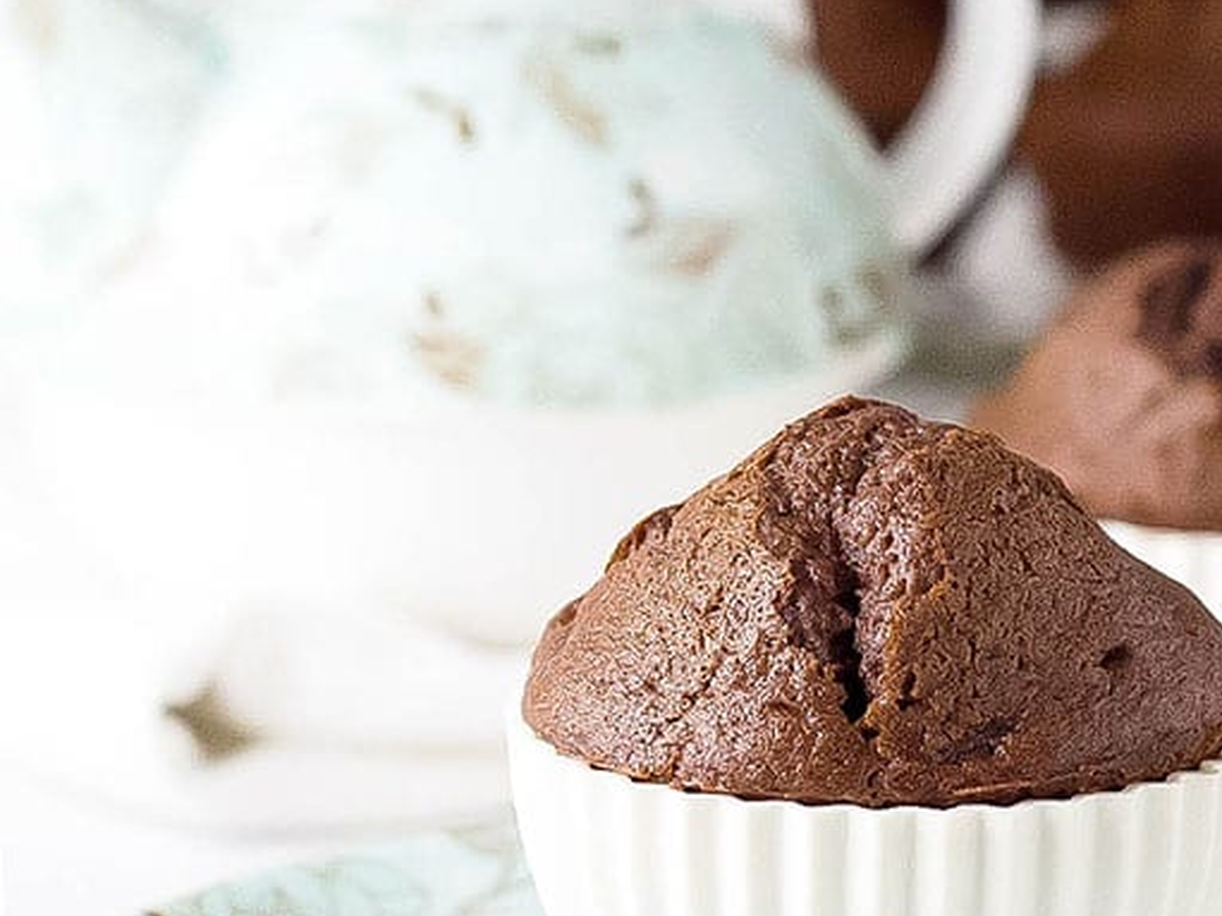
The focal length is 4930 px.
1. Depth of the pale green teapot at column 481, row 214 from the viewer? A rough figure will do. Reply in plain English.
The camera is separated from the pale green teapot at column 481, row 214 by 706 millimeters.
